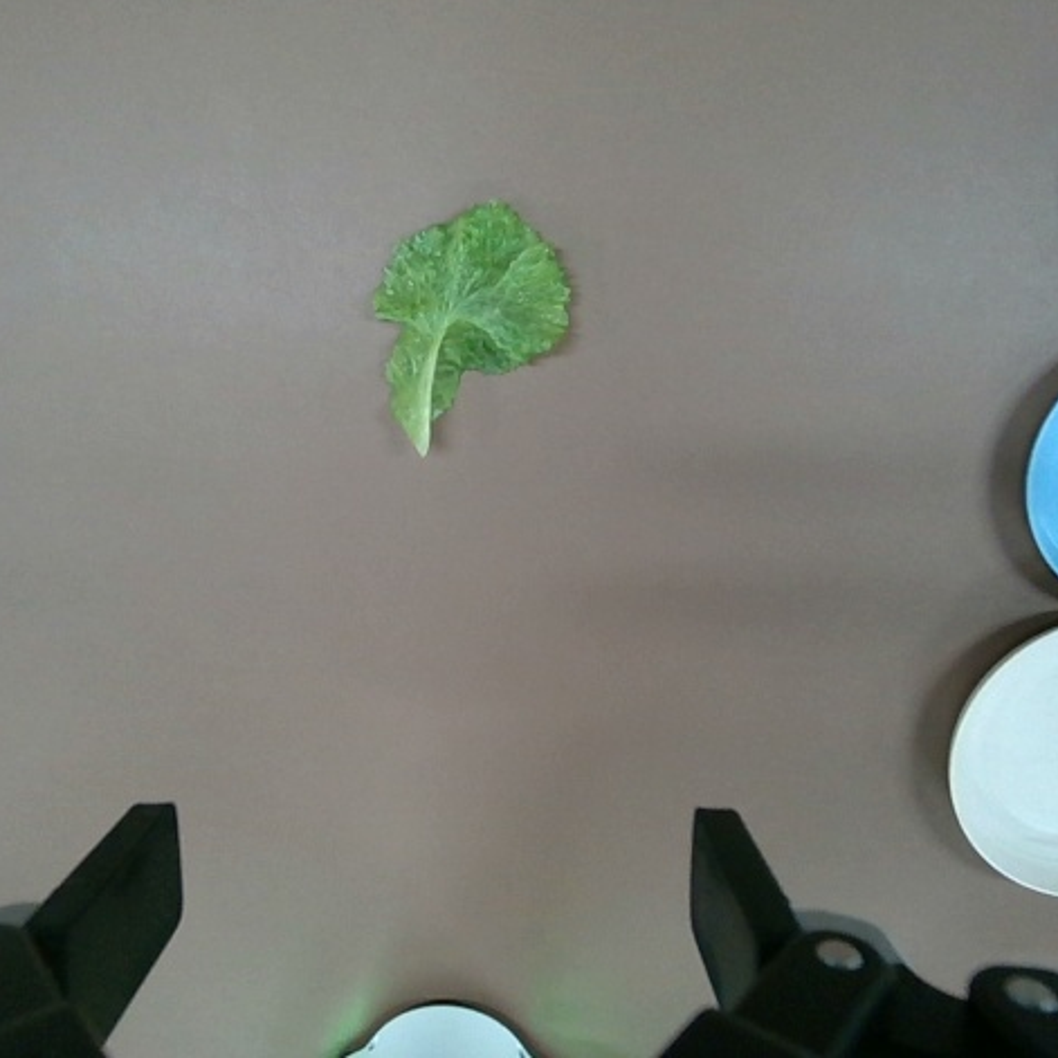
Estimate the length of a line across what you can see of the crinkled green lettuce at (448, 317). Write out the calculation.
True size ≈ 13.8 cm
Edges: (387, 369), (542, 240)
Size in the image = √((542 - 387)² + (369 - 240)²) = 202 px
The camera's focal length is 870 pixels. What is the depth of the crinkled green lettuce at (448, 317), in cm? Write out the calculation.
Distance from the camera = focal length · true size / size in the image = 870 · 13.8 / 202 = 59.4 cm
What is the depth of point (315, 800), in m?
0.691
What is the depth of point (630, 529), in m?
0.636
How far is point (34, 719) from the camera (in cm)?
68.5
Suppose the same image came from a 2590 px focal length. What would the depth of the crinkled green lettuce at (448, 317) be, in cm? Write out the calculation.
Distance from the camera = focal length · true size / size in the image = 2590 · 13.8 / 202 = 176.9 cm
